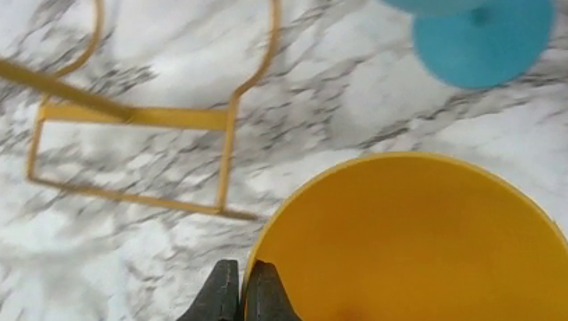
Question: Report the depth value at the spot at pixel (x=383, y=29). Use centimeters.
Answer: 36.0 centimeters

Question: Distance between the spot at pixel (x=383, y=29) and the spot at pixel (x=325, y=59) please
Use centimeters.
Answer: 3.9 centimeters

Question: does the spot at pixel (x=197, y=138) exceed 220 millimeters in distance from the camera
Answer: yes

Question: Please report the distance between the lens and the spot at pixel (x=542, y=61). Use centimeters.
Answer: 32.0 centimeters

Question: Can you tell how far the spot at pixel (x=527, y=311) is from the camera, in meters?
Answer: 0.153 meters

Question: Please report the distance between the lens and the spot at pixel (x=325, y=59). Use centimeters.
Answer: 37.4 centimeters

